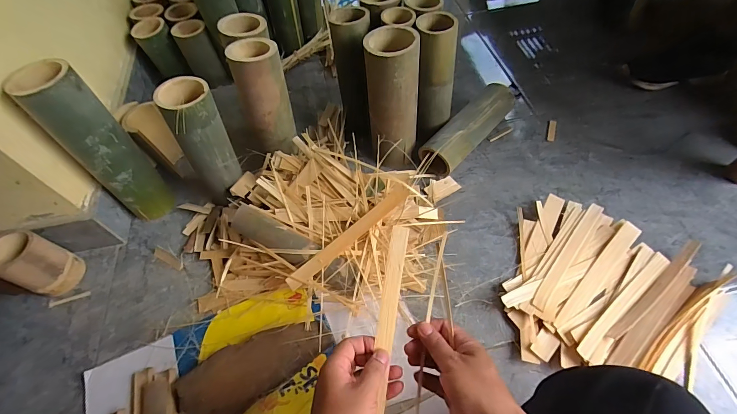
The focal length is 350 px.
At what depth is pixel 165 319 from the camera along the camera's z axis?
647mm

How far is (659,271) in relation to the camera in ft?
2.09

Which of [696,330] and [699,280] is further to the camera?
[699,280]

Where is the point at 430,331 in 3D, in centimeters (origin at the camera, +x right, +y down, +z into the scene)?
(7.5, 14.9, 42.2)

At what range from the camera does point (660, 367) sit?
22.07 inches

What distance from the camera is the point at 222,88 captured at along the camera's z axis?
0.99 m

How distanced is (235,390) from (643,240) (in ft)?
2.59

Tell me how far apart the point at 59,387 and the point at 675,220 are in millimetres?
1183

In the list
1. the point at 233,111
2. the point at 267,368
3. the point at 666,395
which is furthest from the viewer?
the point at 233,111

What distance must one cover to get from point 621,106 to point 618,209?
331 millimetres

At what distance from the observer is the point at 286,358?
22.41 inches

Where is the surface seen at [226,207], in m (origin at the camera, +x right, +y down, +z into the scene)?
(-0.306, 0.000, 0.760)

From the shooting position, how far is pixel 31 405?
584 mm

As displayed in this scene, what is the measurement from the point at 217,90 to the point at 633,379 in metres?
1.06

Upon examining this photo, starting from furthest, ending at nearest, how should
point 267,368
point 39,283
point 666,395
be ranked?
point 39,283, point 267,368, point 666,395

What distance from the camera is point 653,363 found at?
0.56 meters

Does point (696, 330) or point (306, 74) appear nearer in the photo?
point (696, 330)

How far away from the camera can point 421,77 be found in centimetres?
70.4

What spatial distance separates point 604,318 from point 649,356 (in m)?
0.08

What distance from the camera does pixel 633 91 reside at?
2.968 ft

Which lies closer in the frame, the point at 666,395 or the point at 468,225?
the point at 666,395

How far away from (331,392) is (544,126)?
808mm

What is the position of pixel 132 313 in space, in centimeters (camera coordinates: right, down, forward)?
(-44.1, 19.9, 65.8)
